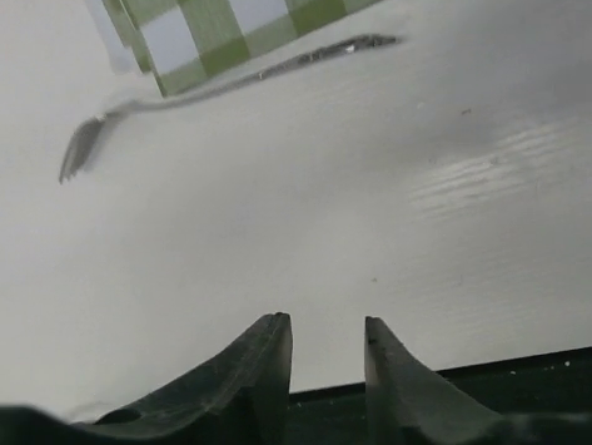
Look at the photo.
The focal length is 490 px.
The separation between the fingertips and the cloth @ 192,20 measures 0.17 meters.
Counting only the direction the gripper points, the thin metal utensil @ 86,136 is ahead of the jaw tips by 0.15 meters.
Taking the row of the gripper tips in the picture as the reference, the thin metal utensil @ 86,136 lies above it.
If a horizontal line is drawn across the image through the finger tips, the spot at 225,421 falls below it.
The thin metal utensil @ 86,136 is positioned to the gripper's left.
